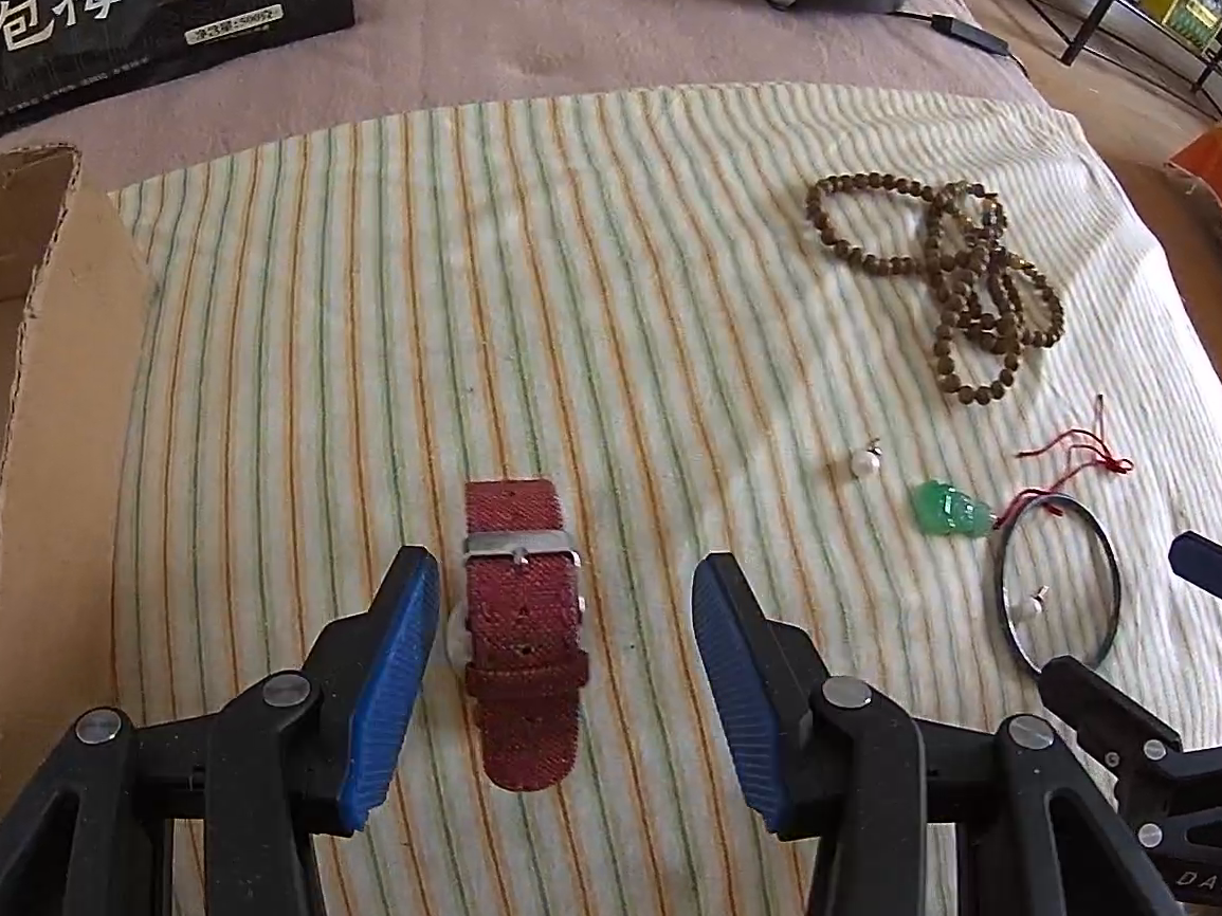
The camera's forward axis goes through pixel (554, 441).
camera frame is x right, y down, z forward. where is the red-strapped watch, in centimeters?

[-0.6, 4.5, 10.1]

